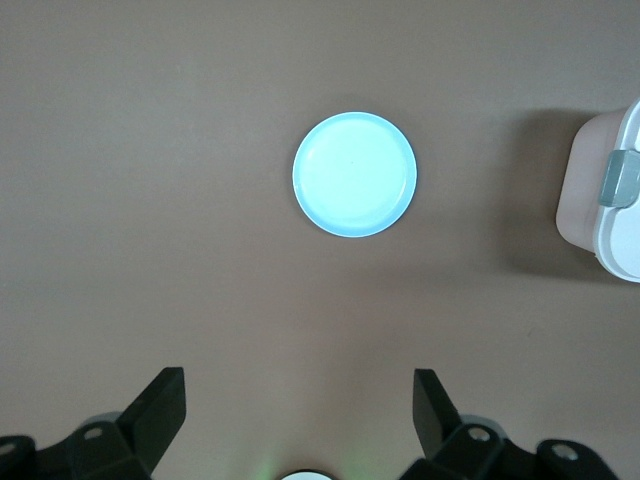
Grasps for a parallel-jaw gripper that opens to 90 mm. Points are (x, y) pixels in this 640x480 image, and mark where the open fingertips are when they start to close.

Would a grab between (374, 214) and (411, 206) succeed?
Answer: No

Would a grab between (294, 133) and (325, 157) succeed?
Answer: Yes

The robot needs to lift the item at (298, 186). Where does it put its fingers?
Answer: [[375, 204], [410, 217]]

